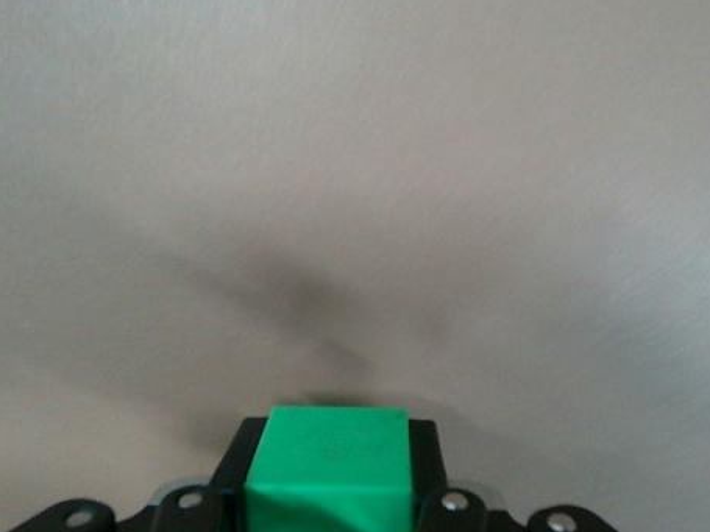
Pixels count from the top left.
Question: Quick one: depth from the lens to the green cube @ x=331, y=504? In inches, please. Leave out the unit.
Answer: 5.0

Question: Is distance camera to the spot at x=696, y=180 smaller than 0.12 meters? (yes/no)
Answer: No

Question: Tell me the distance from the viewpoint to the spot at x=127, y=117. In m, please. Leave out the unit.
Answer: 0.150

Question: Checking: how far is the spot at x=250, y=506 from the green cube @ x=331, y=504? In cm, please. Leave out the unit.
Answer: 1.7

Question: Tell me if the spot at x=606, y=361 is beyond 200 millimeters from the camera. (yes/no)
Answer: No

